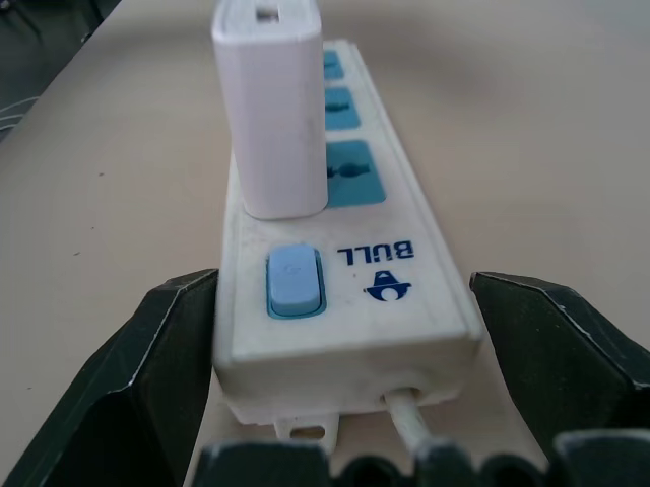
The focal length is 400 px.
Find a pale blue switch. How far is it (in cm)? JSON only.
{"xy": [291, 271], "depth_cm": 8.9}
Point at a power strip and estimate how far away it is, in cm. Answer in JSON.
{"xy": [396, 325], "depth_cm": 8.7}
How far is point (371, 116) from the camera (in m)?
0.155
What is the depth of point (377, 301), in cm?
9.2
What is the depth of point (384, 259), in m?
0.101
